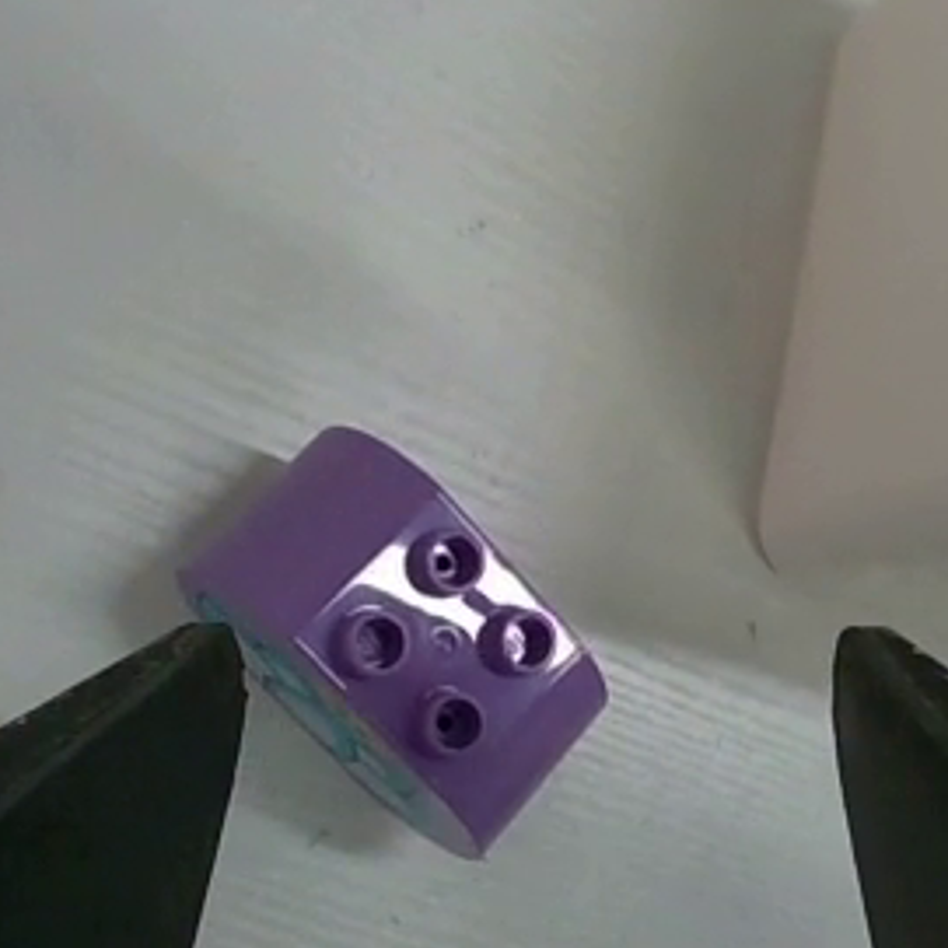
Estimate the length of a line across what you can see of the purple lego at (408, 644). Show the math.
Actual size ≈ 5.7 cm
Edges: (262, 499), (542, 778)
Size in pixels = √((542 − 262)² + (778 − 499)²) = 395 px
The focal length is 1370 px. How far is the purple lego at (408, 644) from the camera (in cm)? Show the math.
Depth = focal length × actual size ÷ size in pixels = 1370 × 5.7 ÷ 395 = 19.8 cm
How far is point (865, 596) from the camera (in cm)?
26.1
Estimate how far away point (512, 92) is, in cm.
25.3
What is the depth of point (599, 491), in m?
0.252
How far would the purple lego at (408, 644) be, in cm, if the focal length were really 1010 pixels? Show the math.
Depth = focal length × actual size ÷ size in pixels = 1010 × 5.7 ÷ 395 = 14.6 cm
